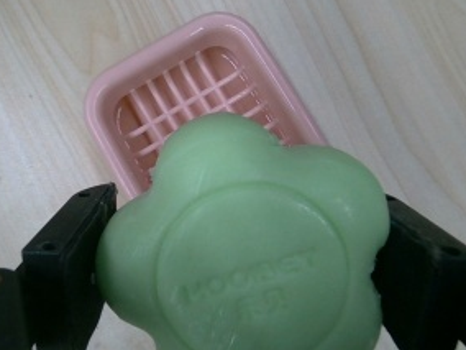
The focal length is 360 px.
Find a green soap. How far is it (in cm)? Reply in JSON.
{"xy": [237, 250], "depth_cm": 6.5}
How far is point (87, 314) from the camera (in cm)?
7.6
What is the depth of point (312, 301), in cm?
6.6
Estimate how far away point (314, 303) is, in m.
0.066
